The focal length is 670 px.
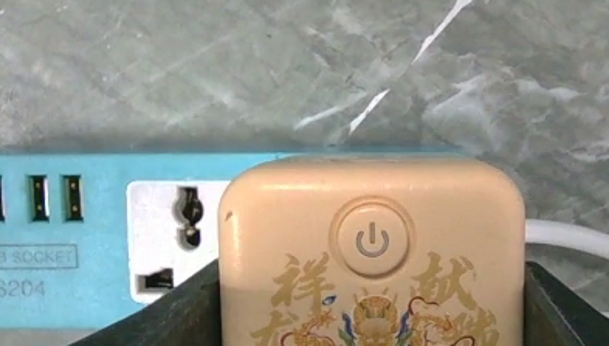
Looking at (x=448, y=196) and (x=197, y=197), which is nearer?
(x=448, y=196)

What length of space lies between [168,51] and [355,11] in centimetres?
6.0

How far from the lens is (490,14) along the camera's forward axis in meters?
0.20

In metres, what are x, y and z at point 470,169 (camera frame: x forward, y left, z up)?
(0.119, -0.030, 0.001)

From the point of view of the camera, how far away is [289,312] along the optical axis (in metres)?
0.12

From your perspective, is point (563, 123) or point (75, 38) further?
point (75, 38)

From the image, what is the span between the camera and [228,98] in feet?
0.71

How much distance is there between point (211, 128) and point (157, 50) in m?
0.03

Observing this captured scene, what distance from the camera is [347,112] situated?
0.692 feet

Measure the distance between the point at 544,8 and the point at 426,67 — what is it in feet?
0.13

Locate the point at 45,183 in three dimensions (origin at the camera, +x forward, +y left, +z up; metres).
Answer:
(0.198, 0.070, -0.003)

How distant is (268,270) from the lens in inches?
4.80

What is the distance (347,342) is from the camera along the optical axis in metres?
0.12

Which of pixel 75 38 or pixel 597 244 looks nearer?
pixel 597 244

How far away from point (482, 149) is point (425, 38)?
3.9 centimetres

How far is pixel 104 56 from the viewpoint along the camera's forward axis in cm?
22.4

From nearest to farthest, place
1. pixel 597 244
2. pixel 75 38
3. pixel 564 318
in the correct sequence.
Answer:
pixel 564 318 < pixel 597 244 < pixel 75 38

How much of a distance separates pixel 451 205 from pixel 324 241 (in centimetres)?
2.4

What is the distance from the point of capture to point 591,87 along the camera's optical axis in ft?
0.64

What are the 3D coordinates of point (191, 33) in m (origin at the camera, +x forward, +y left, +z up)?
(0.218, 0.034, 0.043)

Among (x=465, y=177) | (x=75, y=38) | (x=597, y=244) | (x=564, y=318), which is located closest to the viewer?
(x=564, y=318)

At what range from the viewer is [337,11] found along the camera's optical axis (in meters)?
0.21

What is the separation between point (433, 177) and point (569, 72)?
0.10 metres
